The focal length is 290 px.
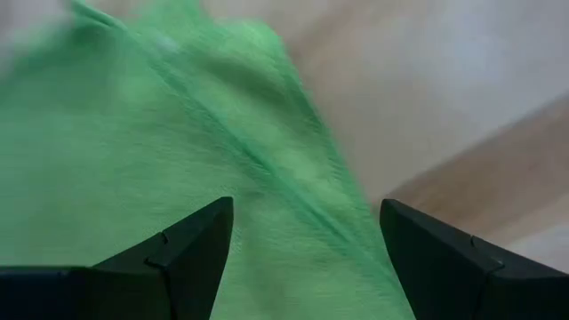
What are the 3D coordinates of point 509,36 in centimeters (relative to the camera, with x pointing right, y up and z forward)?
(8.3, 4.7, 10.6)

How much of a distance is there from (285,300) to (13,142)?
160mm

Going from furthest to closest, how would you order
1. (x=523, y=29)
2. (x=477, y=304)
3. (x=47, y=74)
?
(x=47, y=74)
(x=523, y=29)
(x=477, y=304)

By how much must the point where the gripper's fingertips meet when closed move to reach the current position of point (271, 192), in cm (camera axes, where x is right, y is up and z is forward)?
(-1.7, 0.6, 2.2)

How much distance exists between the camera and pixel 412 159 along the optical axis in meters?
0.121

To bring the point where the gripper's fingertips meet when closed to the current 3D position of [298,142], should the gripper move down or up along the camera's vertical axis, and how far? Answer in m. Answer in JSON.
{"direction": "up", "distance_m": 0.028}

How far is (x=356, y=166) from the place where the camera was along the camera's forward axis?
125 mm

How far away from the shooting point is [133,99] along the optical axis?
132 mm

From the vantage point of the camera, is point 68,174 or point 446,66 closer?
point 446,66

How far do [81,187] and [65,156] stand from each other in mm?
17

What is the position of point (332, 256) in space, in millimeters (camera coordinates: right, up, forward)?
(21, -44, 135)

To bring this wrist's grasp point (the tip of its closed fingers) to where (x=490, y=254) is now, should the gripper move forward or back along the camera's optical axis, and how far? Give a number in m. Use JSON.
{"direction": "back", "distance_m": 0.044}

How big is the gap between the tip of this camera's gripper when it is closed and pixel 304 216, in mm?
23

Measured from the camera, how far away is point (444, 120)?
0.116 meters

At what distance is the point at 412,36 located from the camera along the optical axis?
110mm

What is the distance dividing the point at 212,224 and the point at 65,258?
0.132 metres

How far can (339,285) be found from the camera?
138mm

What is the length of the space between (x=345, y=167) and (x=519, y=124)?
0.070 m

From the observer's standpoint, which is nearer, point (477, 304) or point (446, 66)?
point (477, 304)

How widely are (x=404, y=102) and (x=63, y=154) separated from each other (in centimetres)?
16.4

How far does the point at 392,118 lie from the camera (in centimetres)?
11.8

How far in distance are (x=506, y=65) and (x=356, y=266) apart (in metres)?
0.103

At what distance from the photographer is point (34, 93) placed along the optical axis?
0.138 m

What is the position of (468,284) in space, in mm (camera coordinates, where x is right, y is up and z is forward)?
(40, -27, 63)

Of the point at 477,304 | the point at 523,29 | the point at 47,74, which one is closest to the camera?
the point at 477,304

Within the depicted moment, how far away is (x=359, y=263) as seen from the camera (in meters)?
0.134

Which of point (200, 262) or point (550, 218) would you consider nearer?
point (200, 262)
